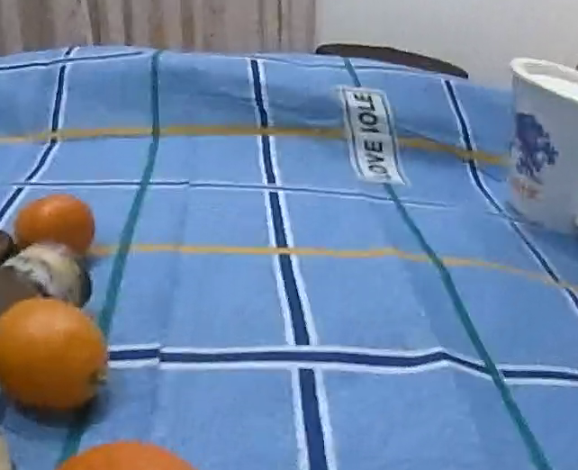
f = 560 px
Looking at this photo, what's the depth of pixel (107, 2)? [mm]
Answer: 1436
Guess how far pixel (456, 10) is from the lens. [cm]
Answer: 228.2
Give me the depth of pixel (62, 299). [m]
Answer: 0.183
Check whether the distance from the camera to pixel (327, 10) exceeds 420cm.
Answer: nope
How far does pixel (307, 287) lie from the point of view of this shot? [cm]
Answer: 23.3
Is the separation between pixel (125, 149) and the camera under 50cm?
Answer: yep
